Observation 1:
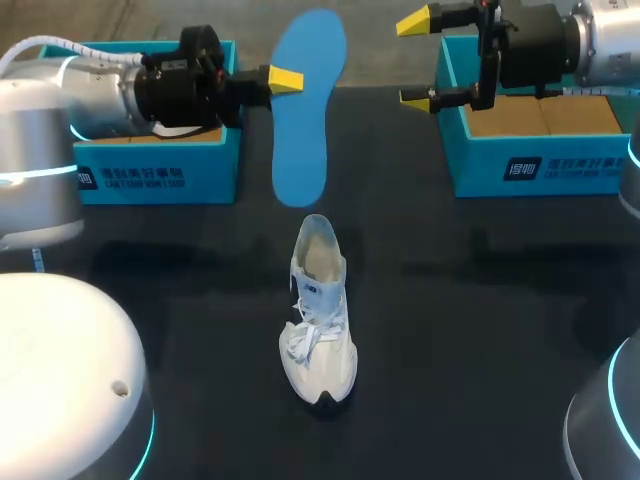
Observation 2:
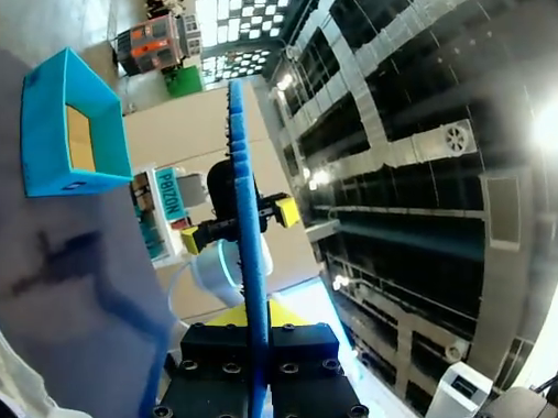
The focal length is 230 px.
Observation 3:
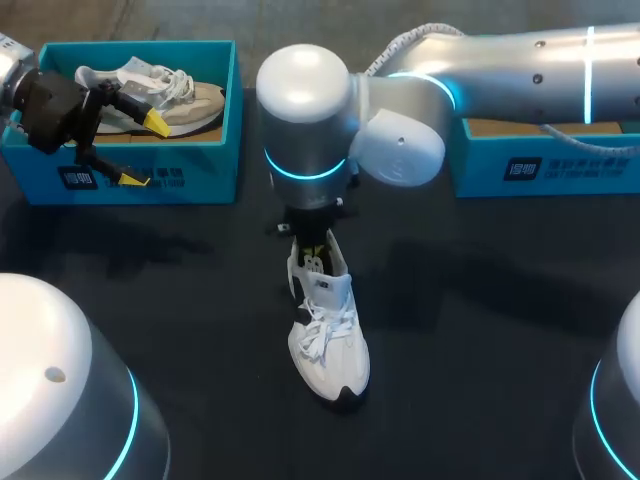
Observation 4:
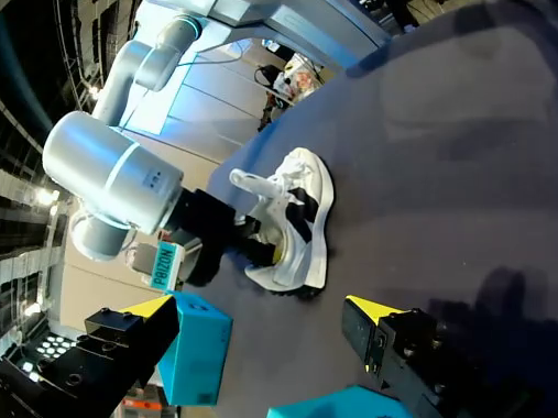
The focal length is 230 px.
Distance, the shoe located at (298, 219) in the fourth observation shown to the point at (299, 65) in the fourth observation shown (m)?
2.31

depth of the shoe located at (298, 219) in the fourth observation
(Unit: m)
0.37

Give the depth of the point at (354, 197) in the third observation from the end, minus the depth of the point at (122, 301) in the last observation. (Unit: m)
3.93

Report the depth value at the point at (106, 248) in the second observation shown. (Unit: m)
0.56

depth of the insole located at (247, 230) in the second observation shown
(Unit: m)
0.08

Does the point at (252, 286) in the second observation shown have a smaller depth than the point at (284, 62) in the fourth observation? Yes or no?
Yes

